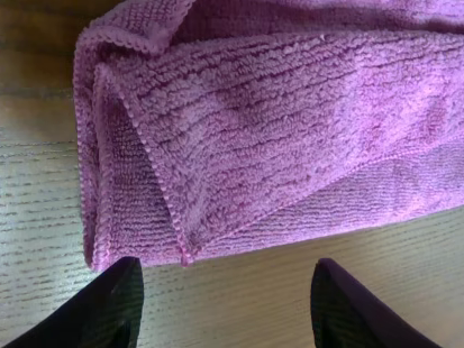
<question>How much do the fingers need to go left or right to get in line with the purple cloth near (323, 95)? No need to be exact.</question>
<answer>4 centimetres right</answer>
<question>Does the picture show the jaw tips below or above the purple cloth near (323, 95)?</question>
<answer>below</answer>
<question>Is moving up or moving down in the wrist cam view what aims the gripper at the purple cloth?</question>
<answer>up</answer>
